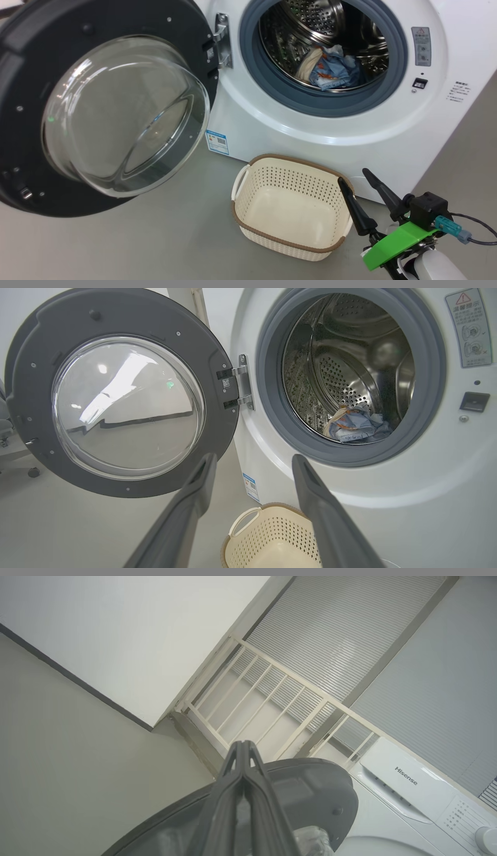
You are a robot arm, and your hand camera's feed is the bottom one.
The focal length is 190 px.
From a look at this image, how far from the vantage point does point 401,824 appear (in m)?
0.38

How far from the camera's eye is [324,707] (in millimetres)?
1336

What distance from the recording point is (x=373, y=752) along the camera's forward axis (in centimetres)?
44.4

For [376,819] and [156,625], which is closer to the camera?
[376,819]

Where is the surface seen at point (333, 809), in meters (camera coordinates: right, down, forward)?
(0.101, 0.116, 0.223)

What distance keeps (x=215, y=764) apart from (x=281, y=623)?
4.250ft

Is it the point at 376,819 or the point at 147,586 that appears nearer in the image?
the point at 376,819

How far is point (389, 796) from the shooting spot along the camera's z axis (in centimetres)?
40.5

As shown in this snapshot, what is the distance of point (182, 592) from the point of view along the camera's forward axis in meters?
1.11

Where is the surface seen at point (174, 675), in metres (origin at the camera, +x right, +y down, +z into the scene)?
(-0.497, -0.241, 1.284)

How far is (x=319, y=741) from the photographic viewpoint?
4.309ft

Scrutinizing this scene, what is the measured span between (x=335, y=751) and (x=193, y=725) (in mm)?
1130

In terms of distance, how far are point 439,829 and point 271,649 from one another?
59.21 inches

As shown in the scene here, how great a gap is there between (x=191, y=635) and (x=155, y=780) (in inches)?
34.95

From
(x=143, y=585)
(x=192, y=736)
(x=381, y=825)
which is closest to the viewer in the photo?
(x=381, y=825)

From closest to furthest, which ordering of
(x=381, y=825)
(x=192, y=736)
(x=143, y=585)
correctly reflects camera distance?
(x=381, y=825), (x=143, y=585), (x=192, y=736)

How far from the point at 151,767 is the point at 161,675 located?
59.3cm

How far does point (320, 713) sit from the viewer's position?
52.83 inches

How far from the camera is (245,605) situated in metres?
1.16

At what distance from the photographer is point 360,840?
41.3 centimetres

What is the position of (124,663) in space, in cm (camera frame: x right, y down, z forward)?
(-80.6, -31.9, 122.2)

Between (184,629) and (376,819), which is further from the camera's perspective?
(184,629)

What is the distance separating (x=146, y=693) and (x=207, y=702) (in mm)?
489
